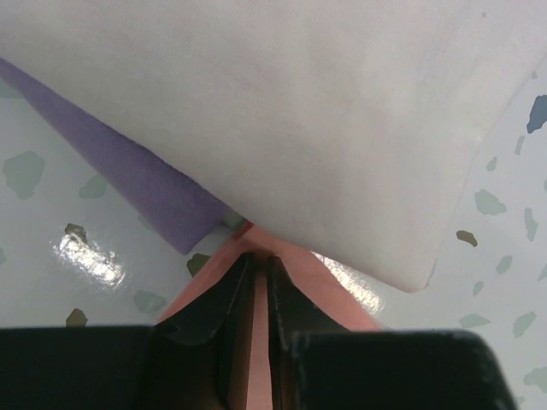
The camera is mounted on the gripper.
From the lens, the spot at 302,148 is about 89 mm away.
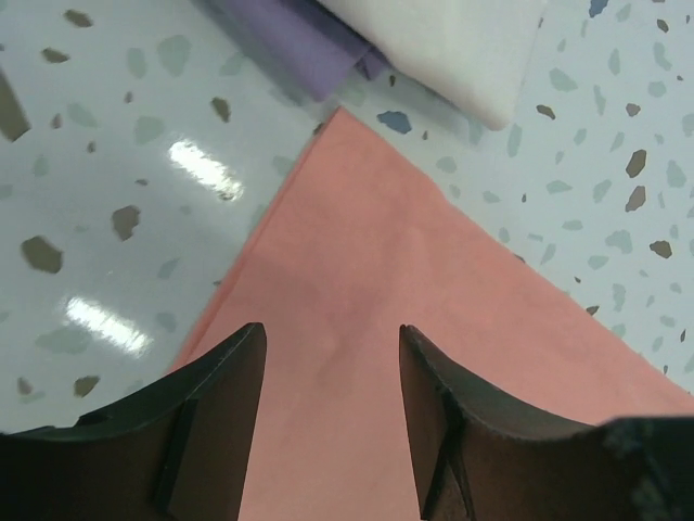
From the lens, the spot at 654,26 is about 268 mm away.
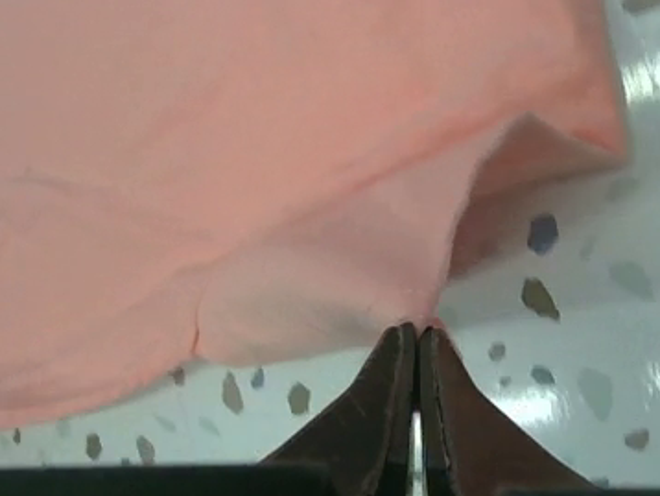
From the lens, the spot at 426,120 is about 293 mm away.
